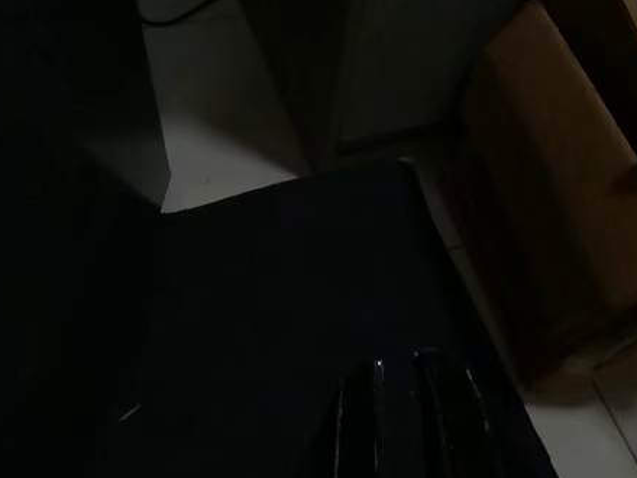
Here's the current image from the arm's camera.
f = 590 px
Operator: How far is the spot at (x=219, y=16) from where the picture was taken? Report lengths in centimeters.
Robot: Close to 91.2 centimeters.
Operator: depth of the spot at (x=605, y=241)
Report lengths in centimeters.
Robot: Its depth is about 50.1 centimeters.
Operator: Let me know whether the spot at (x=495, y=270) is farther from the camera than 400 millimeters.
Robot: Yes
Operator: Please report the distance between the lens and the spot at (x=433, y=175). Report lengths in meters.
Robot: Approximately 0.826 meters.
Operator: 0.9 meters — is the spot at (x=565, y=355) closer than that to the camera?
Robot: Yes
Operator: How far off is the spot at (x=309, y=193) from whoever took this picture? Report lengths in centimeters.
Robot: That's 80.4 centimeters.
